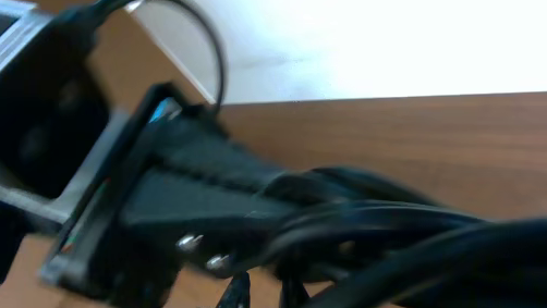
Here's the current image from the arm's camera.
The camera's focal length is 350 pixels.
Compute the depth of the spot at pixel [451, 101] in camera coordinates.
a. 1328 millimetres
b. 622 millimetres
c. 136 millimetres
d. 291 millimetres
b

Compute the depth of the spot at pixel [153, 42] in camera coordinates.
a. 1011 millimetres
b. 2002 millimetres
a

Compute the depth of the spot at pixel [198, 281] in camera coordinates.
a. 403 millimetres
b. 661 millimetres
b

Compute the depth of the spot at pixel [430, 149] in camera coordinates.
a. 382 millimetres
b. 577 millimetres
b

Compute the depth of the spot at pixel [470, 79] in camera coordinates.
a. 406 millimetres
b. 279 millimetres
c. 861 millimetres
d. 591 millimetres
d

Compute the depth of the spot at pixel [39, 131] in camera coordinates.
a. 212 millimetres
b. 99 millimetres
b

